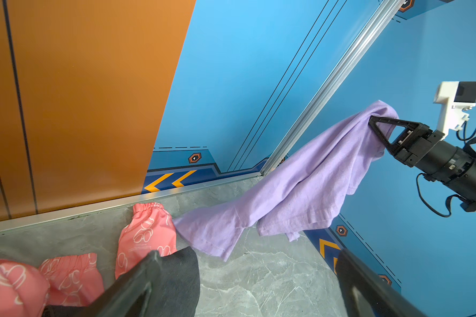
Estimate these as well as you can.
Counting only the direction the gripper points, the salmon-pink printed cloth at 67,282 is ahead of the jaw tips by 5.2 inches.
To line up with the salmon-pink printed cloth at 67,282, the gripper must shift left.
